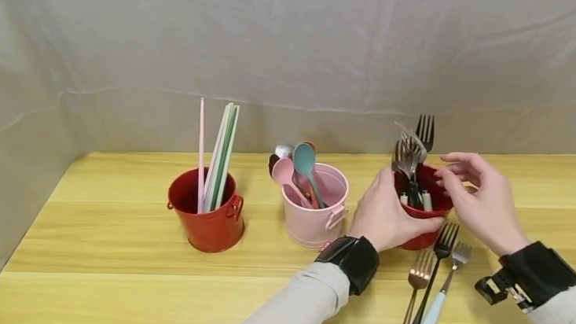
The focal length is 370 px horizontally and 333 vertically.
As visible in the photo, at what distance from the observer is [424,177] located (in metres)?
0.56

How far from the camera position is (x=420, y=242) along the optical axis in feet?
1.89

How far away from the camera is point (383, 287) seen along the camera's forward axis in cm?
53.8

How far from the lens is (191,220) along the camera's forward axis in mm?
546

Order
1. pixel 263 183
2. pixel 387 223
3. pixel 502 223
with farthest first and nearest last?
pixel 263 183
pixel 387 223
pixel 502 223

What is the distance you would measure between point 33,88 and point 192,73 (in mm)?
233

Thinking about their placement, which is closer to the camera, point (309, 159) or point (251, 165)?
point (309, 159)

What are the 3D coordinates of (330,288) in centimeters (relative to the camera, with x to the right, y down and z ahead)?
(4.5, 14.8, 40.7)

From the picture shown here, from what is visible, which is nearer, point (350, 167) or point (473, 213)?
point (473, 213)

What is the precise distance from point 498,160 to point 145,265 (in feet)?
2.12

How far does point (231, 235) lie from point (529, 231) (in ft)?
1.56

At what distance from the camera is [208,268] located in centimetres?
56.4

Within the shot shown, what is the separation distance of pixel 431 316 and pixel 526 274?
165 mm

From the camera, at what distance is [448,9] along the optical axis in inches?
18.27

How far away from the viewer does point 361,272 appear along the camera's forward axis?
1.401 feet

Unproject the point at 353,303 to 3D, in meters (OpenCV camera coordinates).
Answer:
(0.089, 0.214, 0.526)

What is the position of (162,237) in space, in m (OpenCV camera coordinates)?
(-0.202, 0.133, 0.608)

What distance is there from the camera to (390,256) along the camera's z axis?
56.7 cm

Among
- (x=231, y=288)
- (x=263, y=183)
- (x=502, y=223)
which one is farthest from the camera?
(x=263, y=183)

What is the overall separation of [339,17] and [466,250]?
415 millimetres

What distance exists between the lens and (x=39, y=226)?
621mm

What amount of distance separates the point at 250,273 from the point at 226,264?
0.04 metres

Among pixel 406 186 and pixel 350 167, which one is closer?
pixel 406 186
